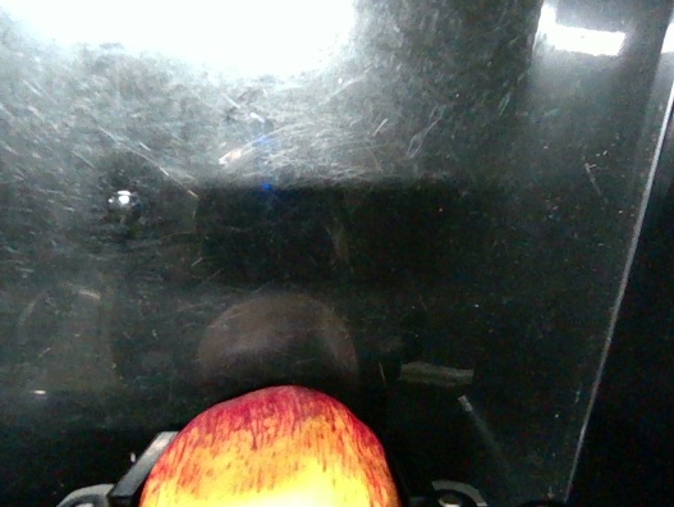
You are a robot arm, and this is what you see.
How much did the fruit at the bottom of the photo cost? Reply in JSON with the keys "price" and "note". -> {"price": null, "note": "The price can't be told from the photo."}
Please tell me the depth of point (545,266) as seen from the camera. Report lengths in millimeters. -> approximately 149 mm
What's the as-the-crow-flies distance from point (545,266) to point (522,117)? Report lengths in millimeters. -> approximately 44 mm
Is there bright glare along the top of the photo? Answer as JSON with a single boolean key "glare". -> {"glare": true}
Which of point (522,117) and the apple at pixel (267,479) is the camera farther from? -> point (522,117)
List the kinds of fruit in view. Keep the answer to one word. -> Apple
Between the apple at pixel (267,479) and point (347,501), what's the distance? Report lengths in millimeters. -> approximately 18 mm
